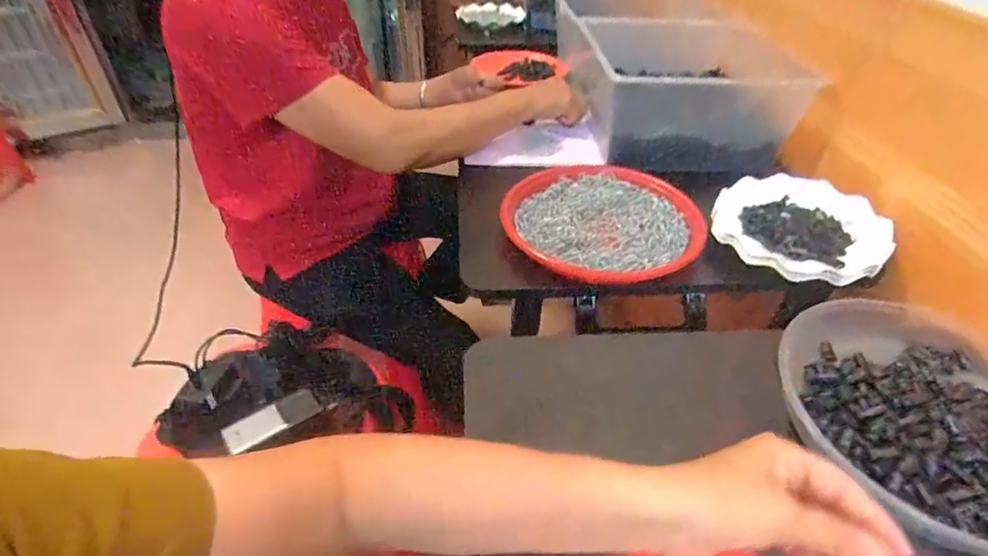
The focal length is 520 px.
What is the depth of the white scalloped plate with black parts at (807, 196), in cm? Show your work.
Edges: (717, 196), (886, 263)
Physical size ≈ 21.7 cm
Size in the image = √((886 − 717)² + (263 − 196)²) = 182 px
Depth = focal length × physical size / size in the image = 520 × 21.7 / 182 = 62.0 cm
